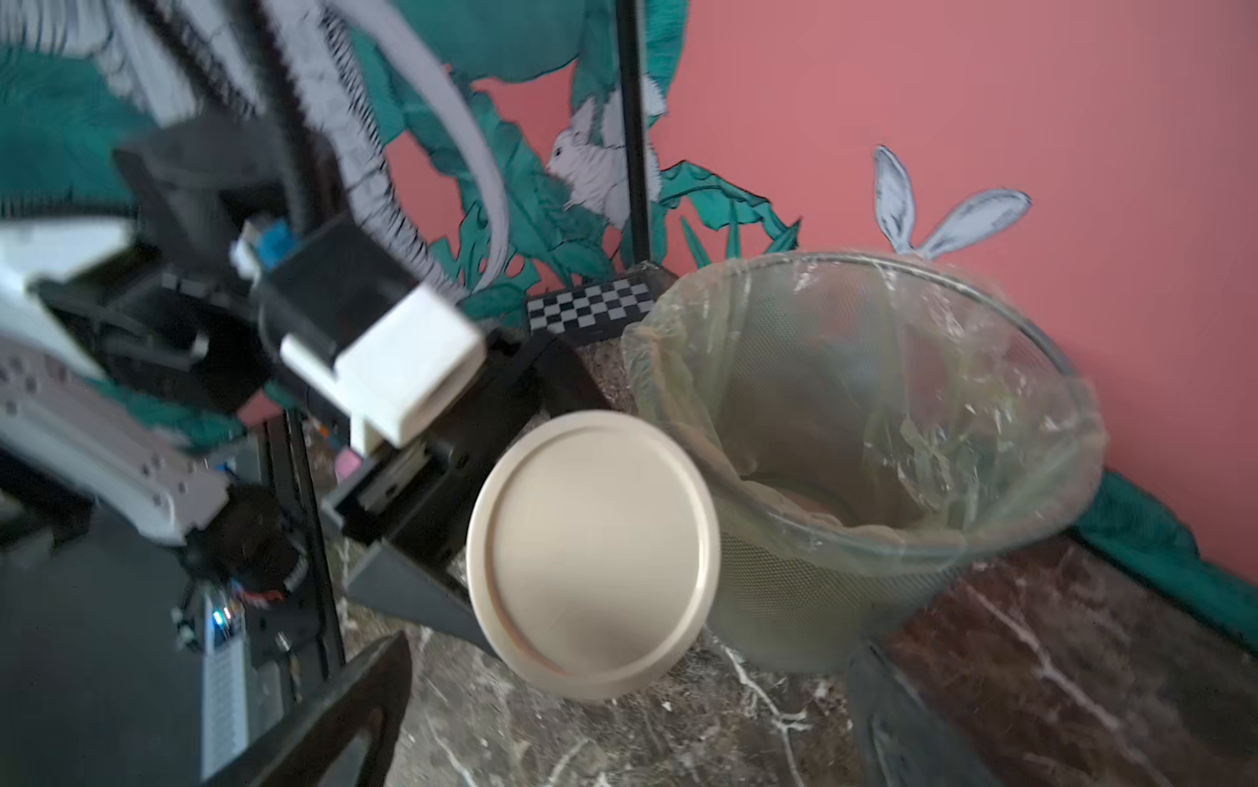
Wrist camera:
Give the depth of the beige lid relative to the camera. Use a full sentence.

The distance between the camera and the beige lid comes out to 141 millimetres.

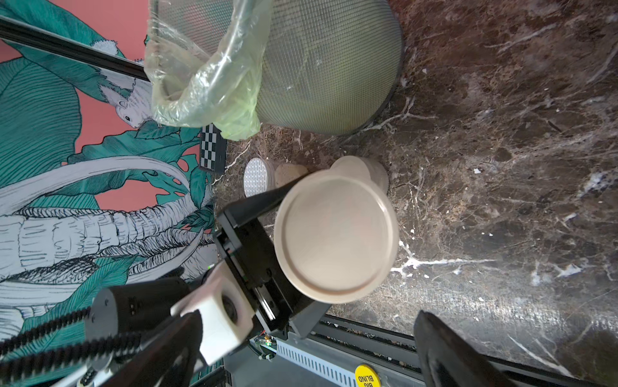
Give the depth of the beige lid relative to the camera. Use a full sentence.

The distance between the camera and the beige lid comes out to 141 millimetres.

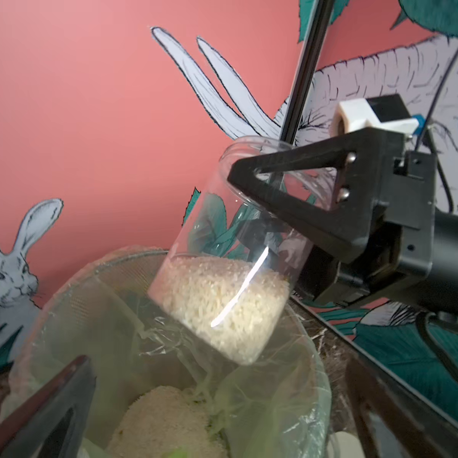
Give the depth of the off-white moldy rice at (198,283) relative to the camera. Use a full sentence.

The distance between the camera and the off-white moldy rice at (198,283) comes out to 140 millimetres.

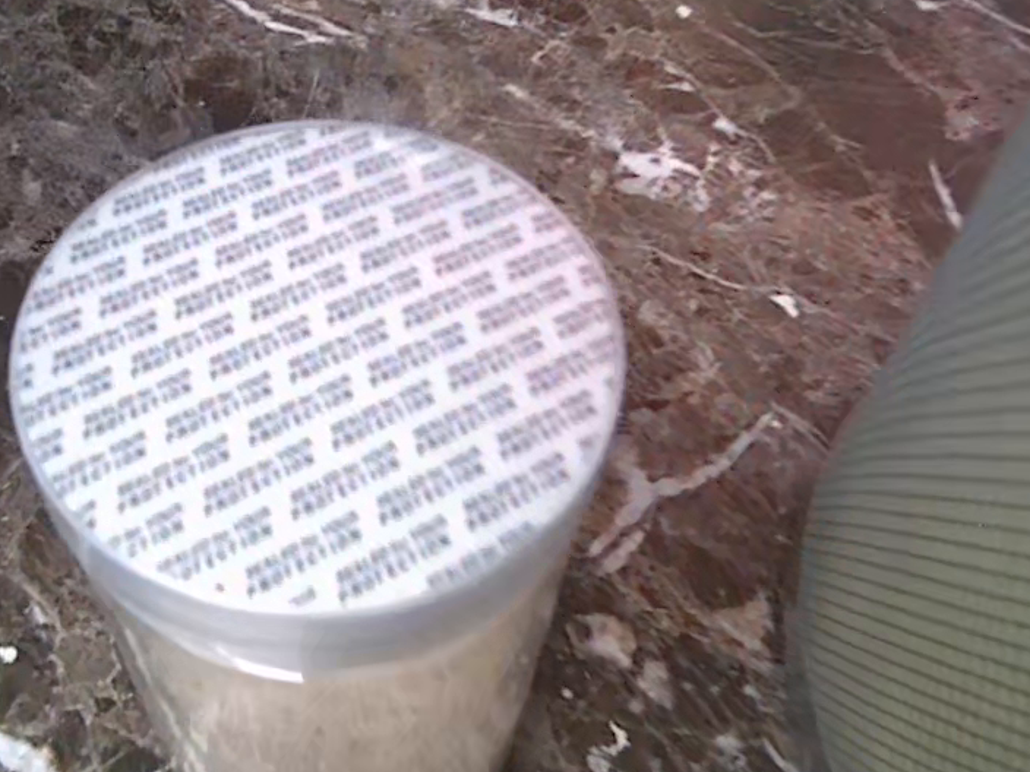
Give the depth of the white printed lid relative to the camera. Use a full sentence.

The distance between the camera and the white printed lid comes out to 131 millimetres.

